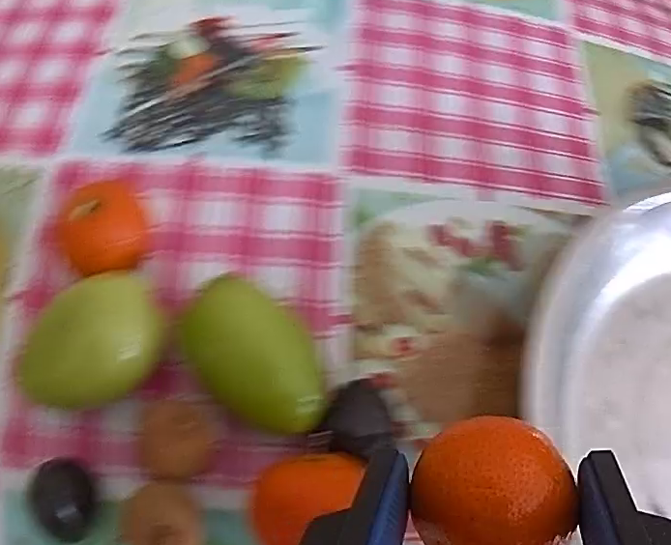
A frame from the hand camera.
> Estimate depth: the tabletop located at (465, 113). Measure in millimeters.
Close to 269 mm.
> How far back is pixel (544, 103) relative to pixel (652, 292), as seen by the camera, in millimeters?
Something like 44 mm.
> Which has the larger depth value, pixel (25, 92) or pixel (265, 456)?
It's pixel (25, 92).
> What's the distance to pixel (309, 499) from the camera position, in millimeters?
It's 155 mm away.
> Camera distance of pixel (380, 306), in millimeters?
It's 221 mm away.
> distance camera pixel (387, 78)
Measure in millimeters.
Roughly 272 mm from the viewpoint.
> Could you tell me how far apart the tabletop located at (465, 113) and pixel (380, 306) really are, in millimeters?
The distance is about 110 mm.
